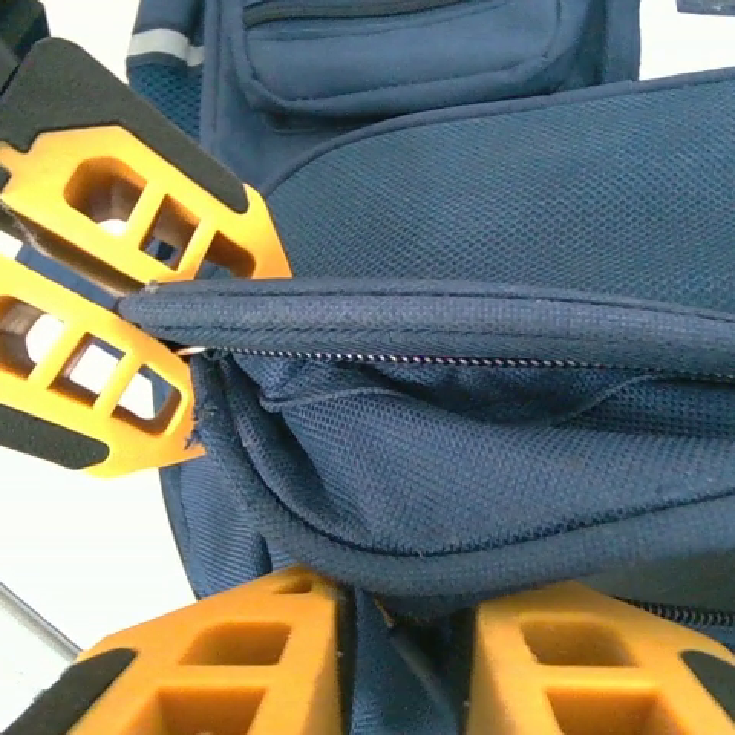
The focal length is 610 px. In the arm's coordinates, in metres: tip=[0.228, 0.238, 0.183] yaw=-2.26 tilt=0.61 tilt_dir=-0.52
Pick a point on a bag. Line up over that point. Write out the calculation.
Bag: at (552, 352)
Spot straight below the gripper: (408, 581)
Offset right in the image ≈ 0.021 m
Offset up in the image ≈ 0.033 m
Image right, in the arm's axes = (cos(yaw), sin(yaw)) = (cos(-2.26), sin(-2.26)) = (-0.636, -0.772)
Image up, in the arm's axes = (-sin(yaw), cos(yaw)) = (0.772, -0.636)
Move = offset right * image right + offset up * image up = 0.021 * (-0.636, -0.772) + 0.033 * (0.772, -0.636) = (0.012, -0.037) m
Goal = tip + move = (0.228, 0.238) + (0.012, -0.037) = (0.240, 0.201) m
Distance to move = sqrt(0.012^2 + (-0.037)^2) = 0.039 m
Lined up before the move (within 0.02 m)? 0.039 >= 0.02, so no
